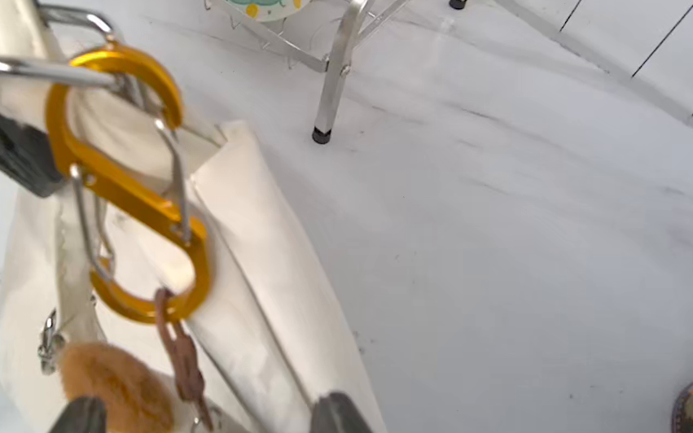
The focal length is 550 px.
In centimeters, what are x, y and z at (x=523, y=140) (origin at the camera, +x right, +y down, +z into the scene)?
(14.5, -6.6, 52.7)

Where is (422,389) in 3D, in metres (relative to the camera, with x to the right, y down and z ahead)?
(0.043, 0.103, 0.414)

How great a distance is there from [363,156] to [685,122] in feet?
1.049

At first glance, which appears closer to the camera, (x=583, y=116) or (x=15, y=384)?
(x=15, y=384)

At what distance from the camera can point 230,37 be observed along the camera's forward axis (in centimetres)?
52.4

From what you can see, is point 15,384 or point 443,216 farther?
point 443,216

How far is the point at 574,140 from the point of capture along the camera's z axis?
0.536m

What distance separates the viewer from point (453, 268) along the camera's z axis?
1.506 feet

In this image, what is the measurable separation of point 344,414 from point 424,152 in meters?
0.420

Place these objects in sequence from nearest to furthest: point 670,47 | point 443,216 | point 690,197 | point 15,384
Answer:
point 15,384, point 443,216, point 690,197, point 670,47

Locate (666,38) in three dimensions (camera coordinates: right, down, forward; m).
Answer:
(0.282, -0.159, 0.572)

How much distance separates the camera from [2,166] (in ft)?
0.341

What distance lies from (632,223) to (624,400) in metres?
0.134

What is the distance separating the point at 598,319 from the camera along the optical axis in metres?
0.464

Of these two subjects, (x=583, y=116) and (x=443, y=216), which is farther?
(x=583, y=116)

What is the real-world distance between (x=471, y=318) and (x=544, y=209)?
114 mm

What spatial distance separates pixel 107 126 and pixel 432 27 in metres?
0.530

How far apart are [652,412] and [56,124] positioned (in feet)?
1.467

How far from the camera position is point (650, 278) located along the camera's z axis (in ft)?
1.597

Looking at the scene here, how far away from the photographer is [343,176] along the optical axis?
47.7 centimetres

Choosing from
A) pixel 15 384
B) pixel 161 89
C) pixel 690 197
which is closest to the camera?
pixel 161 89

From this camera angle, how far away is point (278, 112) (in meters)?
0.493

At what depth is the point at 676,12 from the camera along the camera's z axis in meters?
0.555
